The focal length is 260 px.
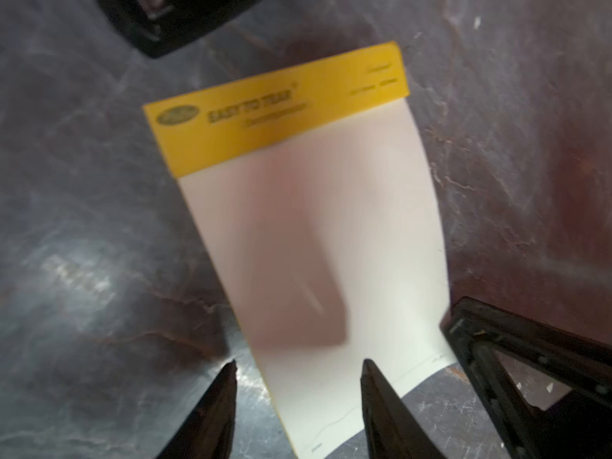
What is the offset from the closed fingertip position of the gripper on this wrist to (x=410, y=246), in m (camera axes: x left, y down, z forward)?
(-0.049, -0.043, 0.021)

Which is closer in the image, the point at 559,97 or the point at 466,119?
the point at 466,119

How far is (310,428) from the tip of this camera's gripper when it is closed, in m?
0.037

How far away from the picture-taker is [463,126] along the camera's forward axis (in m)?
0.136

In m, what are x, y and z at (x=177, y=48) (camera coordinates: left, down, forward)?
(0.041, -0.055, 0.082)

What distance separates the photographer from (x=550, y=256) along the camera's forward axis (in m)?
0.186

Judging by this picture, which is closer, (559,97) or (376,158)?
(376,158)

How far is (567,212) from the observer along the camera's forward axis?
186mm

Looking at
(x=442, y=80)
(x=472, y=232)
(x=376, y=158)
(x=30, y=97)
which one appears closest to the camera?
(x=30, y=97)

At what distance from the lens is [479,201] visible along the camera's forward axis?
149 mm

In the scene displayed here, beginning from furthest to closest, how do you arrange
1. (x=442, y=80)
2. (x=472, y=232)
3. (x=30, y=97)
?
(x=472, y=232)
(x=442, y=80)
(x=30, y=97)

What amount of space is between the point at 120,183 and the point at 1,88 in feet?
0.115

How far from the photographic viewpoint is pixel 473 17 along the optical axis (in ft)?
0.422

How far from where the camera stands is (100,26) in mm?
74

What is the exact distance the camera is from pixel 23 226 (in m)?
0.074

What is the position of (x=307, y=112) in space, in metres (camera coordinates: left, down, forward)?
(0.000, -0.038, 0.090)

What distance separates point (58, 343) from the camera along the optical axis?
0.081 metres

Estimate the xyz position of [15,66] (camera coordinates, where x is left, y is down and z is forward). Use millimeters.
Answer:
(80, -42, 68)

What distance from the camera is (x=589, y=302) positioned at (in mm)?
217

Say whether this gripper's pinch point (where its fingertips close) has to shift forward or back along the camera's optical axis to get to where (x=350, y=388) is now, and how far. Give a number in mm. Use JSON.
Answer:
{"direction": "forward", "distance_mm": 20}

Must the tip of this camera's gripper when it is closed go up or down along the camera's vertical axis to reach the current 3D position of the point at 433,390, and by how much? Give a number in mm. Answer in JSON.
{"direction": "down", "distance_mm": 40}

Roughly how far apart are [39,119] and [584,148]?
291 millimetres

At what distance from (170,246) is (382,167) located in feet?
0.282

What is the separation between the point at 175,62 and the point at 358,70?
65 millimetres

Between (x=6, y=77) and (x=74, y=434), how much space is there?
0.350ft

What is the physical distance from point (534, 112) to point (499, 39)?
0.049 m

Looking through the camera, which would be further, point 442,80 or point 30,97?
point 442,80
